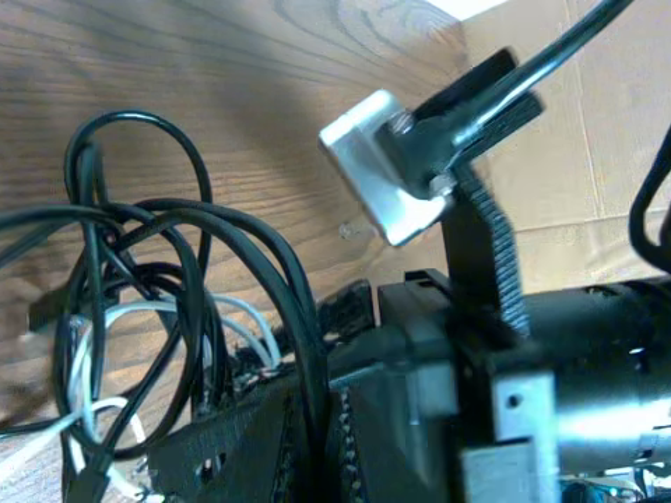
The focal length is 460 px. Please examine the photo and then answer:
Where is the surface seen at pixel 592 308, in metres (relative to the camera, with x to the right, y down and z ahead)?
(0.077, 0.017, 0.138)

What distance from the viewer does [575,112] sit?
2.571 ft

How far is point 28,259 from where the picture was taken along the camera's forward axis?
0.714ft

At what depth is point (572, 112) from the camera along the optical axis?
30.96 inches

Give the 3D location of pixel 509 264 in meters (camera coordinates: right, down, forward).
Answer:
(0.046, 0.004, 0.123)

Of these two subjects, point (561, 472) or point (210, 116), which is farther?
point (210, 116)

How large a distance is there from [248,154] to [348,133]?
243mm

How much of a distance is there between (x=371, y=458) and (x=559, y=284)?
0.90m

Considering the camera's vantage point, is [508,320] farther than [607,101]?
No

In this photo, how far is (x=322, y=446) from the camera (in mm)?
80

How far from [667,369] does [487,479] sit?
0.203ft

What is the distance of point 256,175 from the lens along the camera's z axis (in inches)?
14.09

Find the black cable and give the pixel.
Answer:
[137, 118]

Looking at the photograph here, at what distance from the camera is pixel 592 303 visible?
0.14 meters

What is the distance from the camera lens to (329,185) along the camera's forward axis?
0.44m

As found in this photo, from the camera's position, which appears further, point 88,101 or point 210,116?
point 210,116

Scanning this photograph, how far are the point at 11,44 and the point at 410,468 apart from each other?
274 mm

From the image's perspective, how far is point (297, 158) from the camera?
0.40 meters
